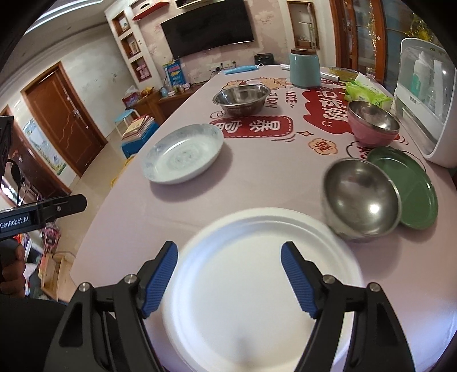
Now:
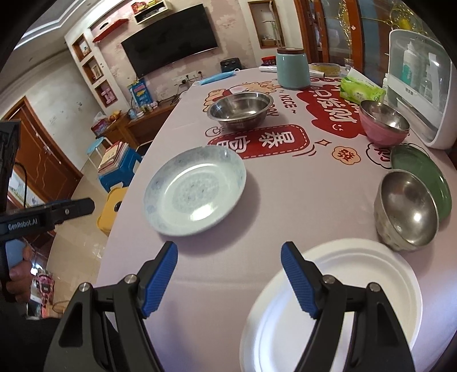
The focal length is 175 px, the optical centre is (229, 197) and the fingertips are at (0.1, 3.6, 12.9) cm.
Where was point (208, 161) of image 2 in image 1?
[201, 136]
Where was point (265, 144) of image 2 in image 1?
[253, 129]
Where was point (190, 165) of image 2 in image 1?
[188, 137]
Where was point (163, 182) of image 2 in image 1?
[164, 147]
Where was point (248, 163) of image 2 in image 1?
[232, 141]
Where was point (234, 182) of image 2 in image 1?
[213, 153]
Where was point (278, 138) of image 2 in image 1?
[266, 125]
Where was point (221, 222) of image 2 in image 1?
[192, 179]
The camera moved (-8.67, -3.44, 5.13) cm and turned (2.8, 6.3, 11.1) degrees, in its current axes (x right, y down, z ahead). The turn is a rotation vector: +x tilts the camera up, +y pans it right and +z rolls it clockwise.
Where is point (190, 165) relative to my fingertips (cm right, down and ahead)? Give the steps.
Match in image 1: (188, 137)
Lens distortion: too large to triangulate
Depth ≈ 32.3 cm
Right of the camera ≈ -7.5 cm
Down from the camera ≈ -6.0 cm
From the fingertips = (right, down, depth) - fingertips = (-7.5, -6.0, 32.3) - (0.1, 3.6, 12.9) = (-7.6, -9.6, 19.4) cm
Is that point where the fingertips would close? no
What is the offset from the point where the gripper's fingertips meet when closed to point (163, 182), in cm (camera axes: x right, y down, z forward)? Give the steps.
Match in image 1: (164, 147)
Lens distortion: too large to triangulate
Depth ≈ 31.1 cm
Right of the camera ≈ -12.4 cm
Down from the camera ≈ -2.7 cm
From the fingertips = (right, down, depth) - fingertips = (-12.4, -2.7, 31.1) - (0.1, 3.6, 12.9) = (-12.5, -6.3, 18.2) cm
Is that point where the fingertips would close? no
